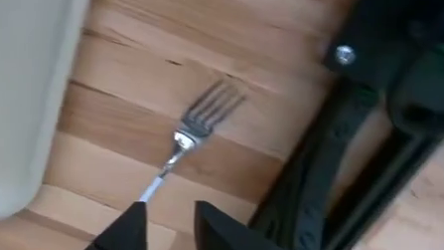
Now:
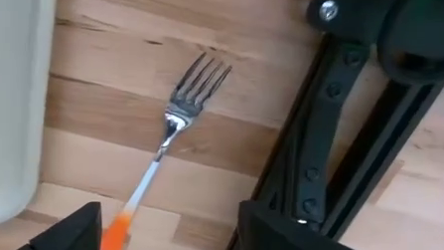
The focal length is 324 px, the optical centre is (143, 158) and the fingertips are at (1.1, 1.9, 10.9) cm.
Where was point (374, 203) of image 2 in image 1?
[368, 244]
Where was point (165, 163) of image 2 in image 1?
[169, 180]
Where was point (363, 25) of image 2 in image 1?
[376, 73]
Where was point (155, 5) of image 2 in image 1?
[180, 28]
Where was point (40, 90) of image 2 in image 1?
[57, 94]
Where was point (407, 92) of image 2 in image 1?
[409, 141]
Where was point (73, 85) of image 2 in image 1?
[89, 93]
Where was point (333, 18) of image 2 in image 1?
[349, 63]
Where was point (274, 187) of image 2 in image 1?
[272, 217]
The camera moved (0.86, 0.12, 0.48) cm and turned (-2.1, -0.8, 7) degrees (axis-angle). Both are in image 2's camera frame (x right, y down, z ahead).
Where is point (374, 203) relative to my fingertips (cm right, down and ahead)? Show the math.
Match in image 1: (368, 244)
Lens distortion: small
Without the rotation = (368, 244) rotated by (2.1, 0.8, -7) degrees = (381, 204)
Disparity in x = 381 - 374 = 7 px, too small to triangulate
Estimated depth ≈ 26.1 cm
Right of the camera ≈ 18.8 cm
Down from the camera ≈ 3.7 cm
From the fingertips = (right, down, depth) - fingertips = (18.8, 3.7, 26.1) - (1.1, 1.9, 10.9) = (17.7, 1.8, 15.2) cm
Would closing now pinch that exact spot? no
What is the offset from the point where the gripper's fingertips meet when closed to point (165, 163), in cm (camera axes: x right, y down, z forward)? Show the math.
Match in image 1: (169, 180)
Lens distortion: small
Without the rotation = (169, 180) rotated by (2.1, 0.8, -7) degrees = (175, 165)
Disparity in x = 175 - 165 = 10 px
Pixels from centre = 175 - 143 = 32 px
Depth = (focal length · move right - pixels from centre · move ahead) / disparity = (324 · 0.86 - 32 · 0.48) / 10 = (278.64 - 15.36) / 10 = 263.28 / 10 = 26.3 cm
Right of the camera = (x - centre x) · depth / focal length = (165 - 143) · 26.3 / 324 = 1.8 cm
Down from the camera = (y - centre y) · depth / focal length = (163 - 158) · 26.3 / 324 = 0.4 cm
From the fingertips = (right, down, depth) - fingertips = (1.8, 0.4, 26.3) - (1.1, 1.9, 10.9) = (0.7, -1.5, 15.4) cm
Would closing now pinch that exact spot? no
